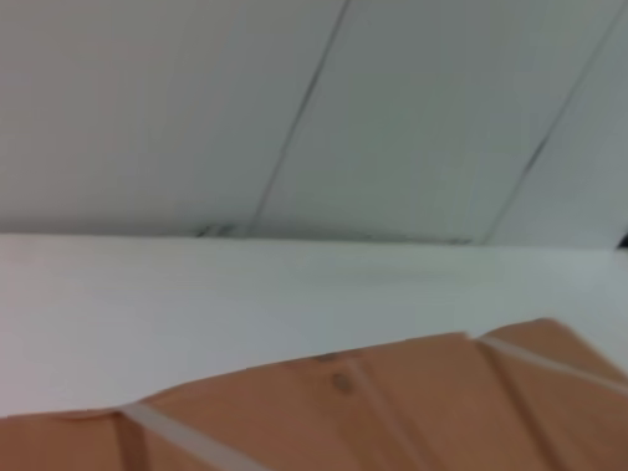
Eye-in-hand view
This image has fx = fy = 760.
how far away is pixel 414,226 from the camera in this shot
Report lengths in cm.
Approximately 74.8 centimetres.
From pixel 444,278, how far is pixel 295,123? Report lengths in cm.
About 22.5 centimetres apart.
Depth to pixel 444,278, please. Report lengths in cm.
72.3 centimetres, roughly.
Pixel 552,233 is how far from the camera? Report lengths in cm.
86.9 centimetres, roughly.
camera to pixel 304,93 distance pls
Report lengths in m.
The camera is 0.591 metres from pixel 304,93.
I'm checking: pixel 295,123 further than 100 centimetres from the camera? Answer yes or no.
no
